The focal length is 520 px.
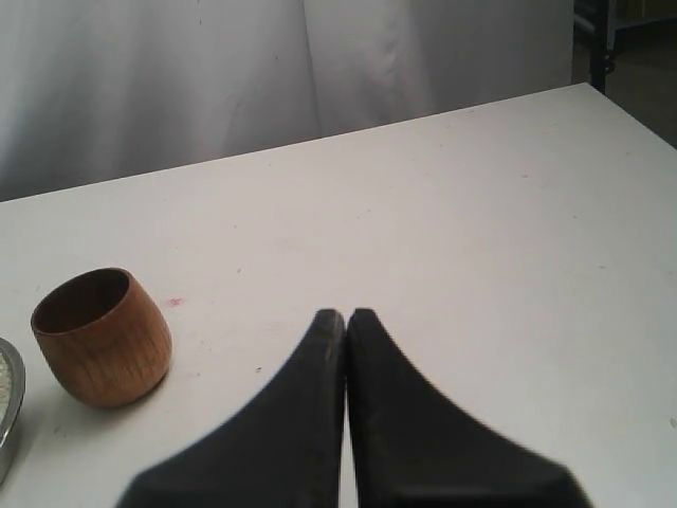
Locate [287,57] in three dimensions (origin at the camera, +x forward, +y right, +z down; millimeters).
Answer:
(831, -80, -276)

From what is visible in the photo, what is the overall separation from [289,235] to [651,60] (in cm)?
273.5

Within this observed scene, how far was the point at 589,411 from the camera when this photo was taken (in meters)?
0.30

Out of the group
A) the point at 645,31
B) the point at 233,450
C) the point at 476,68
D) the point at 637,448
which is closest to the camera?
the point at 233,450

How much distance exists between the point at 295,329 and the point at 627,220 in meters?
0.28

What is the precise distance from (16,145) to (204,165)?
1.328ft

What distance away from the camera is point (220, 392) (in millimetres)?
364

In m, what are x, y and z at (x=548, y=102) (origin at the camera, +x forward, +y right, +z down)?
(0.646, 0.260, -0.159)

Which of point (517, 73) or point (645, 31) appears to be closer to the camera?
point (517, 73)

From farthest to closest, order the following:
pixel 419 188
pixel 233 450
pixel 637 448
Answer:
pixel 419 188, pixel 637 448, pixel 233 450

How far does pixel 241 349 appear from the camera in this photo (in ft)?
1.29

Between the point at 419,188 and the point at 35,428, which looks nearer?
the point at 35,428

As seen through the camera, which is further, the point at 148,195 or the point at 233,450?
the point at 148,195

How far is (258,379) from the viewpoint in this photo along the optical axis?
36.8 cm

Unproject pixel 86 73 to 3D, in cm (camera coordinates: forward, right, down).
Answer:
(84.7, -40.4, -25.4)

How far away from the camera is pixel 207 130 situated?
0.91 metres

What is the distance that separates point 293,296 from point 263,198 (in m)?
0.18

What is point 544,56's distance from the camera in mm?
856

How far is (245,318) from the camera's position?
42.4cm

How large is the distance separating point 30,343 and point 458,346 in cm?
35.5

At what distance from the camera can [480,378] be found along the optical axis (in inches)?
13.09

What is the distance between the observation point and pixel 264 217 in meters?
0.55

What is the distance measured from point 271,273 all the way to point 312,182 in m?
0.16
